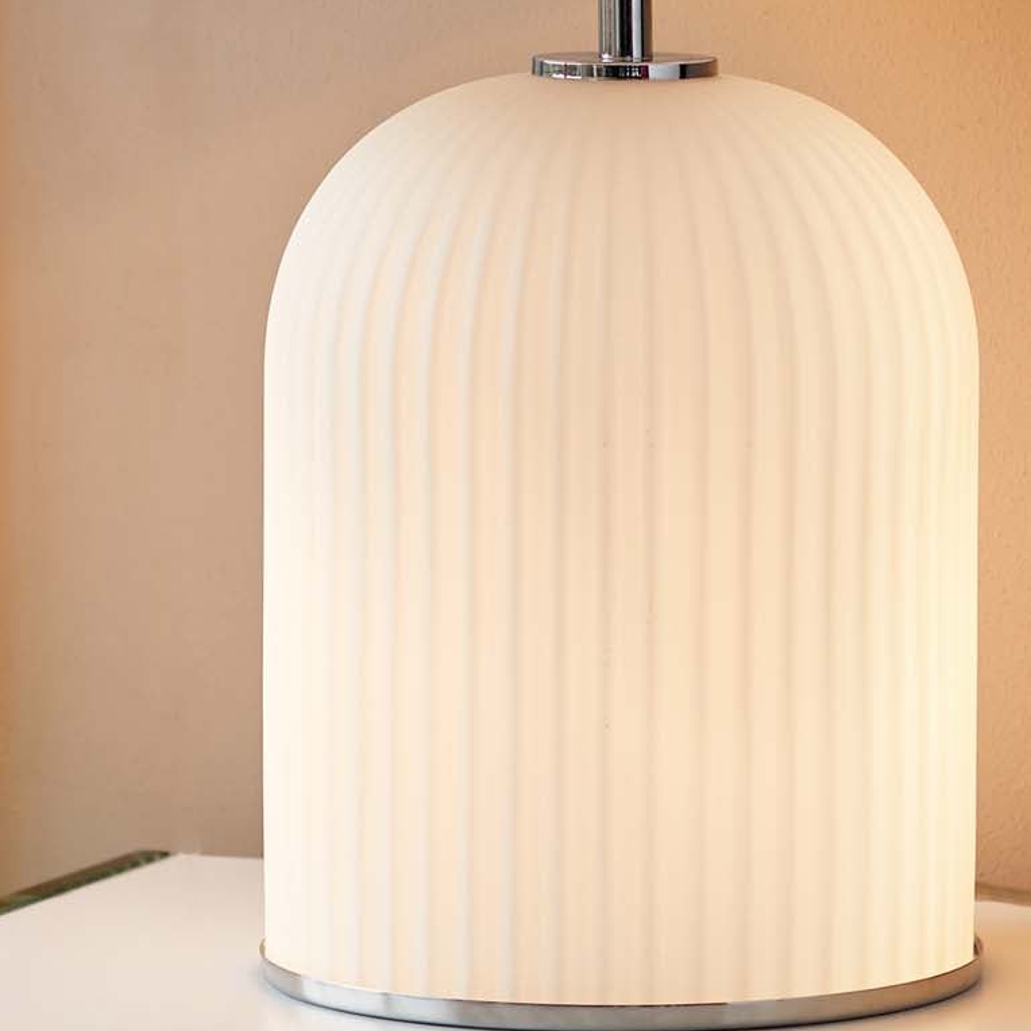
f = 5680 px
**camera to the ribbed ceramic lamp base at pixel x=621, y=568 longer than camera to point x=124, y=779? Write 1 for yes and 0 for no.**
0

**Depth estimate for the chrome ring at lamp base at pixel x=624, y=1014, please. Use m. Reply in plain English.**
Looking through the camera, the chrome ring at lamp base at pixel x=624, y=1014 is about 1.40 m away.

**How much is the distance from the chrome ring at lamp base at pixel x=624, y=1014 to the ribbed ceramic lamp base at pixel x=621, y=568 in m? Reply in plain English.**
The distance of the chrome ring at lamp base at pixel x=624, y=1014 from the ribbed ceramic lamp base at pixel x=621, y=568 is about 0.11 m.

